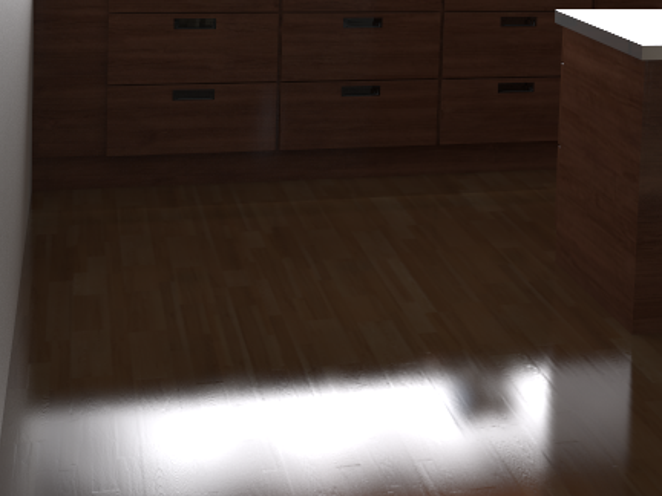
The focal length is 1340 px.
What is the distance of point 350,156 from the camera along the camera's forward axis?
519 cm

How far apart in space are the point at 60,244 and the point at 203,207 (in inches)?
22.5

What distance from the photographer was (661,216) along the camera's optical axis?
11.8 ft

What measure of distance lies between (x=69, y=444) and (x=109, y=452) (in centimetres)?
10

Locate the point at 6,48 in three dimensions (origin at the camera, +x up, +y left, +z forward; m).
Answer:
(0.44, 0.70, 3.01)

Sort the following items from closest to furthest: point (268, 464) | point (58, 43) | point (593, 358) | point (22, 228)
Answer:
point (268, 464) → point (593, 358) → point (22, 228) → point (58, 43)

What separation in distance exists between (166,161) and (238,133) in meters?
0.27

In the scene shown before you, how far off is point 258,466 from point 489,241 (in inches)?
65.5

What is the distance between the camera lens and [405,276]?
4.14 metres

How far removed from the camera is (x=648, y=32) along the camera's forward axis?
11.9 ft

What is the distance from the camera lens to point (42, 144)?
195 inches

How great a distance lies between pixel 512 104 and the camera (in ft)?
17.1

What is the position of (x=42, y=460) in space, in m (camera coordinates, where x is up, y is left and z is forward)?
(-0.42, 0.59, 3.05)

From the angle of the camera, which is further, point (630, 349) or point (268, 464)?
point (630, 349)

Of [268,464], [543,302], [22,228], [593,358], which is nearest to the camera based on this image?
[268,464]

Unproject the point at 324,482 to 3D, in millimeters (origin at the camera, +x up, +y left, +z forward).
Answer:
(-463, 6, 2933)

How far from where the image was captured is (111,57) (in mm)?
4884

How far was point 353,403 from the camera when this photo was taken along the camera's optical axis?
3293 millimetres

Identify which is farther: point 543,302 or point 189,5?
point 189,5

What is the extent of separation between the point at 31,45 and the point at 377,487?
7.82ft

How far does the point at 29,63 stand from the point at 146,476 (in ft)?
6.56

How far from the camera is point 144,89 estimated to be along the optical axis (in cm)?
494

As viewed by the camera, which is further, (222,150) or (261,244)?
(222,150)
